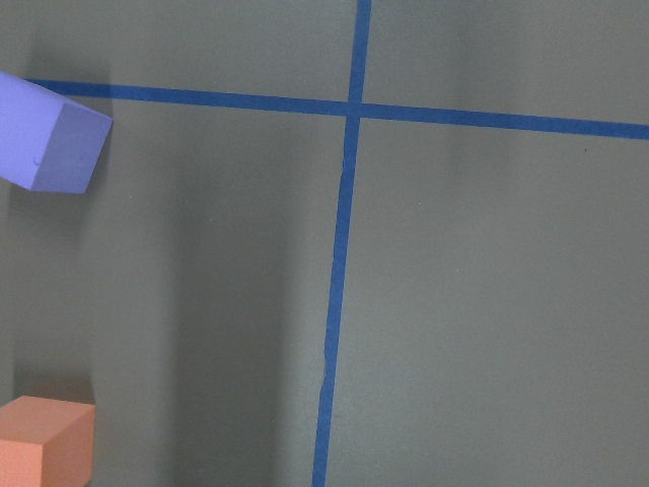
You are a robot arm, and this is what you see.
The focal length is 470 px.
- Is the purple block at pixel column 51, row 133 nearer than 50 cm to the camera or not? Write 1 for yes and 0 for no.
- 1
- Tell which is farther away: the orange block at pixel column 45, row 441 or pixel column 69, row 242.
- pixel column 69, row 242
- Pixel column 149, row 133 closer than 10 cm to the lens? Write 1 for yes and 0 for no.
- 0
